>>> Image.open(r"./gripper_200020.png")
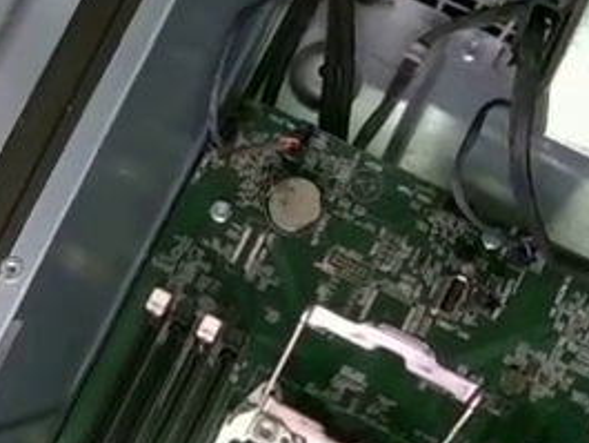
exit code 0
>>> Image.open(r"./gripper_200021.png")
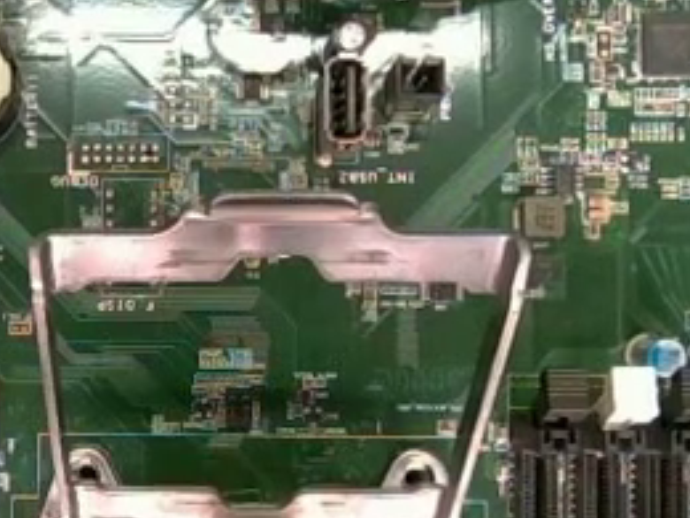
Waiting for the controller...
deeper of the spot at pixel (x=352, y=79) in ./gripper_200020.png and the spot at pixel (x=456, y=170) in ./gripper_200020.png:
the spot at pixel (x=352, y=79) in ./gripper_200020.png
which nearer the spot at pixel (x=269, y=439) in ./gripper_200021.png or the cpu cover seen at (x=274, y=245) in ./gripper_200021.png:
the cpu cover seen at (x=274, y=245) in ./gripper_200021.png
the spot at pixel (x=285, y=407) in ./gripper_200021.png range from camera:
17.8cm
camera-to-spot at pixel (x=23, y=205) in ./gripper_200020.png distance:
18.1cm
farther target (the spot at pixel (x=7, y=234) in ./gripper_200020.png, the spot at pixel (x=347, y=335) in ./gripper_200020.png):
the spot at pixel (x=347, y=335) in ./gripper_200020.png
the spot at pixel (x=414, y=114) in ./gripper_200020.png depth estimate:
34.9cm
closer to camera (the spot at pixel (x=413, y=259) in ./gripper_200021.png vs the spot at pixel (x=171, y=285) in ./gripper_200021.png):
the spot at pixel (x=413, y=259) in ./gripper_200021.png
